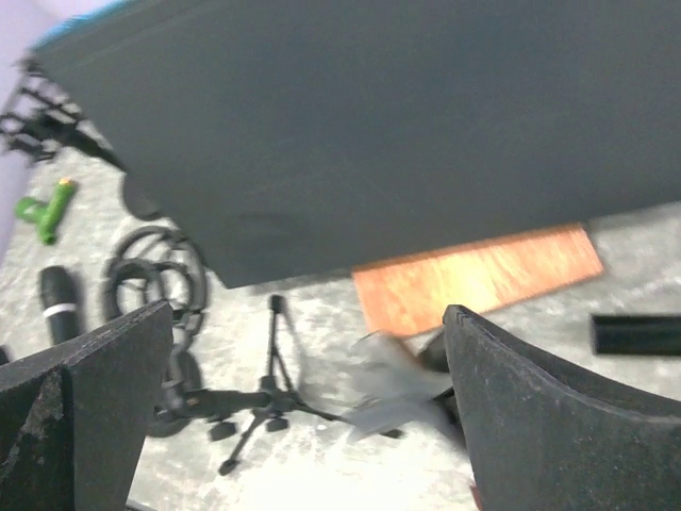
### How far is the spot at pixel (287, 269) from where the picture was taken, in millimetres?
The spot at pixel (287, 269) appears at a camera distance of 487 mm.

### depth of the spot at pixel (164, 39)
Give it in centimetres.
The distance between the lens and the spot at pixel (164, 39) is 31.3 cm.

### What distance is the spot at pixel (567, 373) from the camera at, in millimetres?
The spot at pixel (567, 373) sits 89 mm from the camera.

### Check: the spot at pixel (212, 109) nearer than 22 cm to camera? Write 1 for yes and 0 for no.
0

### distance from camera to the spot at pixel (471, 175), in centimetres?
The estimated depth of the spot at pixel (471, 175) from the camera is 38.2 cm.

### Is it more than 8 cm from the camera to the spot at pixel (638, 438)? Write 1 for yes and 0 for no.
0

